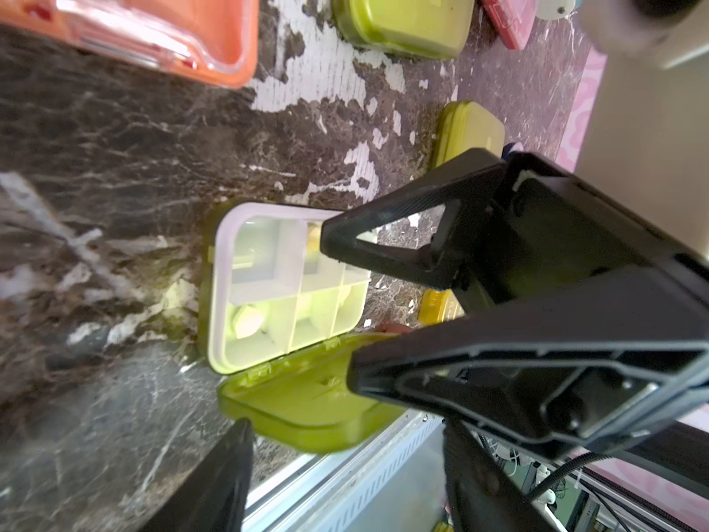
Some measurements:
Query: Checking: how far is the spot at pixel x=271, y=478 from my camera right now?
a) 40 cm b) 19 cm c) 86 cm
Result: b) 19 cm
Query: Which is closest to the camera between the spot at pixel x=282, y=318 and the spot at pixel x=39, y=46?
a) the spot at pixel x=39, y=46 b) the spot at pixel x=282, y=318
Result: a) the spot at pixel x=39, y=46
Query: Can you estimate how far the spot at pixel x=271, y=478 is from the spot at pixel x=488, y=72?
a) 33 cm b) 21 cm c) 54 cm d) 13 cm
Result: a) 33 cm
Query: i need the depth for the spot at pixel x=264, y=171
a) 3 cm b) 1 cm c) 6 cm d) 12 cm
Result: d) 12 cm
Query: checking depth order, the spot at pixel x=50, y=320 or the spot at pixel x=488, y=72 nearer the camera?
a) the spot at pixel x=488, y=72 b) the spot at pixel x=50, y=320
Result: b) the spot at pixel x=50, y=320
Query: I'd like the distance from the camera to the spot at pixel x=9, y=374.
a) 8 cm b) 17 cm
Result: a) 8 cm
Query: Between the spot at pixel x=39, y=46 and the spot at pixel x=50, y=320, how far is it?
a) 4 cm b) 7 cm
Result: b) 7 cm
